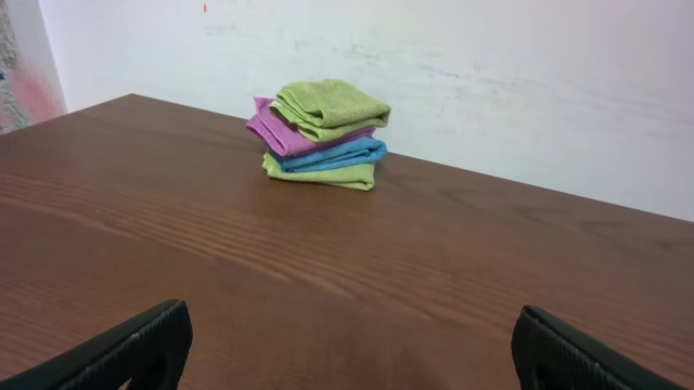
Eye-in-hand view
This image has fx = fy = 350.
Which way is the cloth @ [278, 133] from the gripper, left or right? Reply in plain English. To reach the cloth @ [278, 133], the hand has to go left.
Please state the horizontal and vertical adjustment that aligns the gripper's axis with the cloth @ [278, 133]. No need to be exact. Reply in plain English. To line the gripper up with the cloth @ [278, 133] in its own frame, it should move 9cm to the left and 5cm down.
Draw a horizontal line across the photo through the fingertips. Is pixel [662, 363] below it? Yes.
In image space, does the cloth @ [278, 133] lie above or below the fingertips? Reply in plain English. The cloth @ [278, 133] appears above the fingertips in the photo.
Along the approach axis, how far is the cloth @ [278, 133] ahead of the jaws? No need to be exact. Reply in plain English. The gripper's remaining advance to be level with the cloth @ [278, 133] is 37cm.
